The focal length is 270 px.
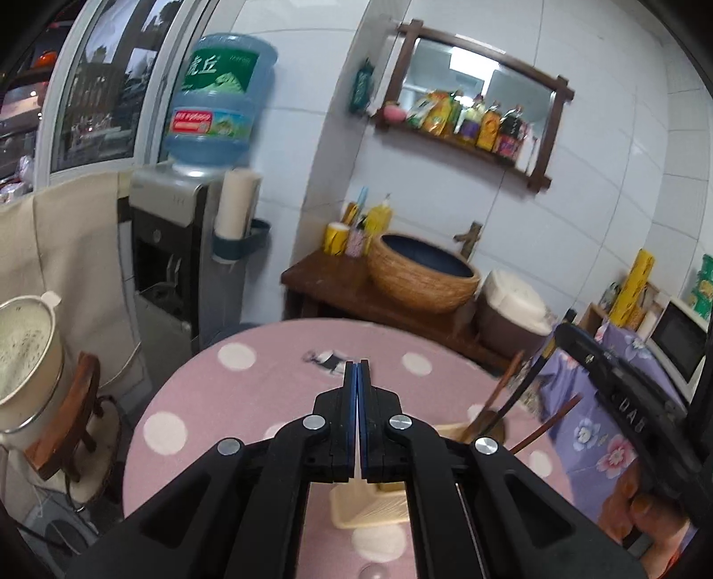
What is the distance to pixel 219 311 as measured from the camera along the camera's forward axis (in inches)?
32.49

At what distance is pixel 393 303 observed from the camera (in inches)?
32.37

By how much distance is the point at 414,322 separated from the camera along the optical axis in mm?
756

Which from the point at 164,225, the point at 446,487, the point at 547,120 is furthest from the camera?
the point at 547,120

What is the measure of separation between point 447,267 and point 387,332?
439 mm

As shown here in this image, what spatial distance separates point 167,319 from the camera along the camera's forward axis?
2.298ft

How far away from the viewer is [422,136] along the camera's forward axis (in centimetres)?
89.4

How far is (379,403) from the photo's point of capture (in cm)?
9.2

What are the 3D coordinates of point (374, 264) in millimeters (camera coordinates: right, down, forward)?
(53, -103, 820)

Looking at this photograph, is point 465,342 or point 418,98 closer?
point 465,342

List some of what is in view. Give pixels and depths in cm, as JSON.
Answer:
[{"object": "cream holder", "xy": [370, 512], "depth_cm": 21.8}, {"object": "pink table", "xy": [214, 401], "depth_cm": 36.2}]

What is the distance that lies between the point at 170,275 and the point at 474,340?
0.92m

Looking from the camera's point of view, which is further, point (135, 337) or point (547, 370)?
point (135, 337)

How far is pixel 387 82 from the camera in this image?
0.85 metres

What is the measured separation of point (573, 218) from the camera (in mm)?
876

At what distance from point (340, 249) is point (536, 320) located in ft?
2.40

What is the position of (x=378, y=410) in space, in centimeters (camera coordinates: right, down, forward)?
(0.7, 3.8, 8.8)

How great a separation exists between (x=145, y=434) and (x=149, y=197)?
59.8cm
